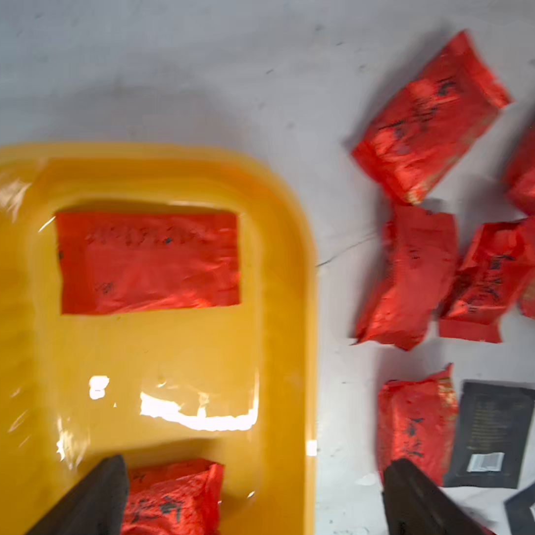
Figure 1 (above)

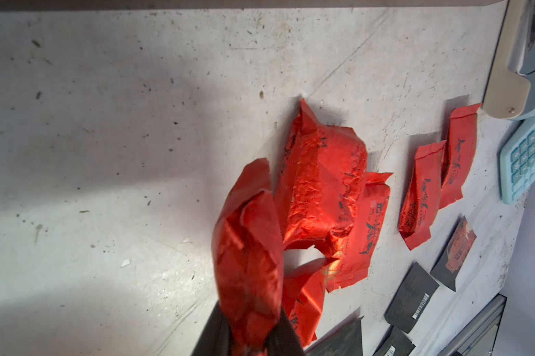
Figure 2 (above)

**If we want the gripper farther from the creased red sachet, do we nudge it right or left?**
Left

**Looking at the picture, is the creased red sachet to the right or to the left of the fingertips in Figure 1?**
Right

